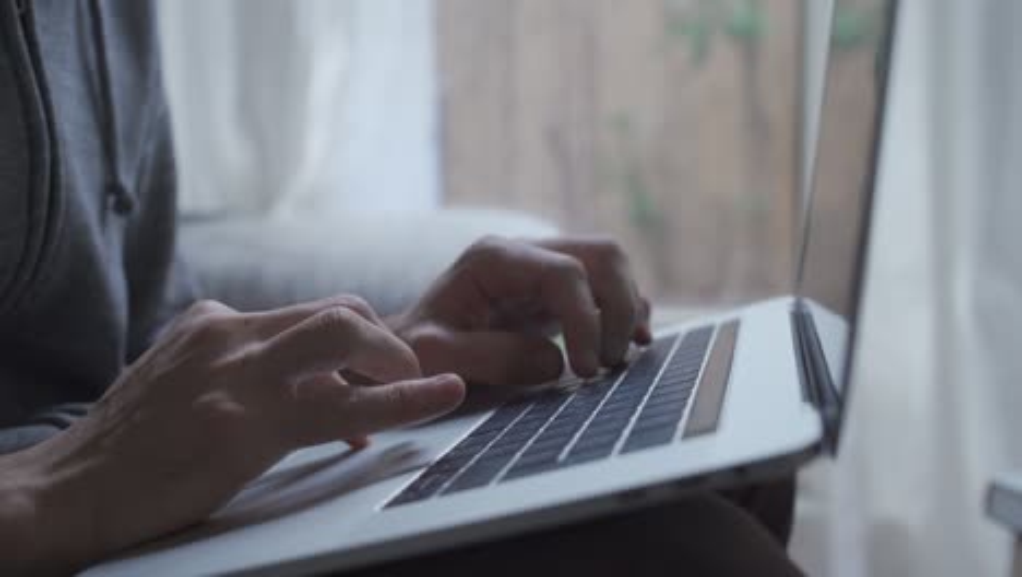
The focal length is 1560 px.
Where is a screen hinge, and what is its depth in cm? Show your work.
Pixel: (815, 374)
Endpoints: (795, 304), (835, 451)
Span in pixels = √((835 − 795)² + (451 − 304)²) = 152 px
Actual span ≈ 5.9 cm
Depth = focal length × actual span / span in pixels = 1560 × 5.9 / 152 = 60.6 cm
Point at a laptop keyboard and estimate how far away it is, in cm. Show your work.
Pixel: (575, 422)
Endpoints: (387, 505), (702, 366)
Span in pixels = √((702 − 387)² + (505 − 366)²) = 344 px
Actual span ≈ 13.2 cm
Depth = focal length × actual span / span in pixels = 1560 × 13.2 / 344 = 59.9 cm
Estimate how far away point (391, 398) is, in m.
0.583
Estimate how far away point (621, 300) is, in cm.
74.7
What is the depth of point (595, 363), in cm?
72.5
